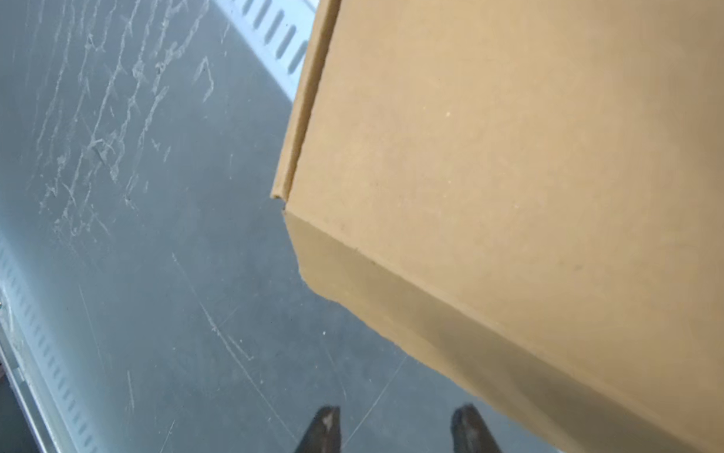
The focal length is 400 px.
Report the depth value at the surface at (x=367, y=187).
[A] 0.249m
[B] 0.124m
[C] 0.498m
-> B
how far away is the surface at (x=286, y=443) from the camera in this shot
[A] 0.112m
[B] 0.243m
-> B
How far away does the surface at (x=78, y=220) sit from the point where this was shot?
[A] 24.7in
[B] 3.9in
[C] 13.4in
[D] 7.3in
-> C
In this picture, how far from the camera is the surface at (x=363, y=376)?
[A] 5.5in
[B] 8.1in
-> B
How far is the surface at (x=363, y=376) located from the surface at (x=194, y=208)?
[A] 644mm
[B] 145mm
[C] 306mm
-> B
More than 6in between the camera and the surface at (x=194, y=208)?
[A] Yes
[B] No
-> A
